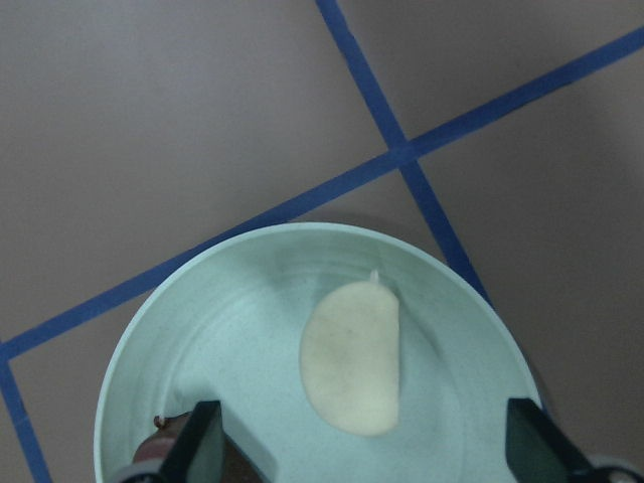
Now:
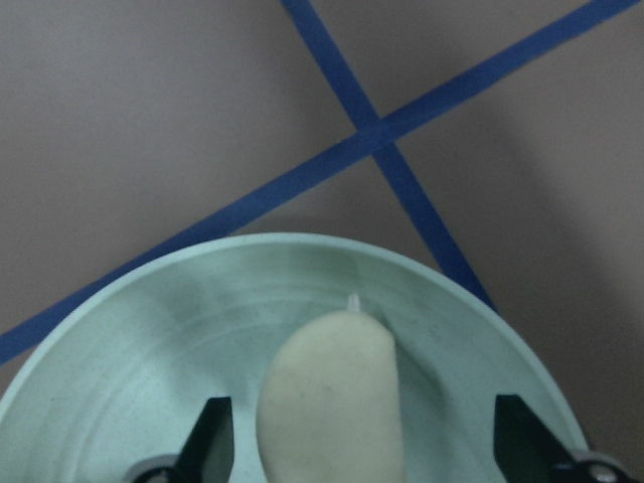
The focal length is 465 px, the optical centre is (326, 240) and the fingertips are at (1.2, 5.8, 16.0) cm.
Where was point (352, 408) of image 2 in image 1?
[366, 348]
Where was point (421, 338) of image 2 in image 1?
[424, 308]
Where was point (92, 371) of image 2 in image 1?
[187, 311]
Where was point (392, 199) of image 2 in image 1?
[412, 203]
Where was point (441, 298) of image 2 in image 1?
[439, 278]
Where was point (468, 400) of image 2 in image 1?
[456, 358]
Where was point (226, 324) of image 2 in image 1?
[283, 286]
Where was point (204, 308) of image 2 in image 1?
[268, 273]
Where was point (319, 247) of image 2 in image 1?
[352, 235]
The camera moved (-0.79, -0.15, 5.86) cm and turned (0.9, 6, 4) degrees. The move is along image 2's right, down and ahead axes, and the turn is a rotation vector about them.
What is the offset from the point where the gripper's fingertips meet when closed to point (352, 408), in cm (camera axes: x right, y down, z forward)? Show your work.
In image 1: (366, 348)
Lens distortion: small
Without the rotation = (366, 348) rotated by (-0.9, -6, -4) degrees = (325, 354)
Disparity in y = 354 - 408 = -54 px
Pixels from centre = 354 - 240 = 114 px
Depth = (focal length * move down - pixels from centre * move ahead) / disparity = (465 * (-0.15) - 114 * 5.86) / (-54) = (-69.75 - 668.04) / (-54) = -737.79 / (-54) = 13.7 cm
Right of the camera = (x - centre x) * depth / focal length = (352 - 326) * 13.7 / 465 = 0.8 cm
Down from the camera = (y - centre y) * depth / focal length = (408 - 240) * 13.7 / 465 = 4.9 cm
From the fingertips = (right, down, depth) - fingertips = (0.8, 4.9, 13.7) - (1.2, 5.8, 16.0) = (-0.4, -0.9, -2.3) cm
Between the fingers? maybe
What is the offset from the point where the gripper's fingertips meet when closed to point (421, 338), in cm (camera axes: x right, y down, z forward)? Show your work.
In image 1: (424, 308)
Lens distortion: small
Without the rotation = (424, 308) rotated by (-0.9, -6, -4) degrees = (379, 309)
Disparity in x = 379 - 421 = -42 px
Pixels from centre = 379 - 326 = 53 px
Depth = (focal length * move right - pixels from centre * move ahead) / disparity = (465 * (-0.79) - 53 * 5.86) / (-42) = (-367.35 - 310.58) / (-42) = -677.93 / (-42) = 16.1 cm
Right of the camera = (x - centre x) * depth / focal length = (421 - 326) * 16.1 / 465 = 3.3 cm
Down from the camera = (y - centre y) * depth / focal length = (338 - 240) * 16.1 / 465 = 3.4 cm
From the fingertips = (right, down, depth) - fingertips = (3.3, 3.4, 16.1) - (1.2, 5.8, 16.0) = (2.1, -2.4, 0.1) cm
Between the fingers? no
